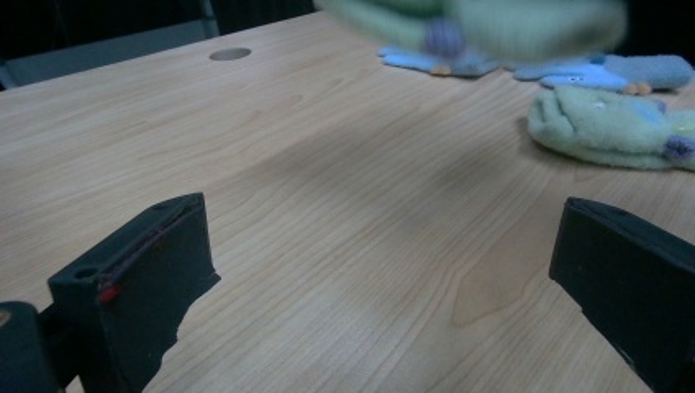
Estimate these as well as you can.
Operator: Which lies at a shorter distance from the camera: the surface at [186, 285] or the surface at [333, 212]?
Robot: The surface at [186, 285].
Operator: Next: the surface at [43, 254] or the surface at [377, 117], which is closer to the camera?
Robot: The surface at [43, 254].
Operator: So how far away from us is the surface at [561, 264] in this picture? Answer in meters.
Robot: 0.09 m.
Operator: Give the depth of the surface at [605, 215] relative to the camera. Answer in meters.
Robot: 0.08 m.
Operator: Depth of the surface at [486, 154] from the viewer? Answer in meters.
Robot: 0.23 m.
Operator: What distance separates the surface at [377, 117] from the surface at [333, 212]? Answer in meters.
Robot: 0.12 m.
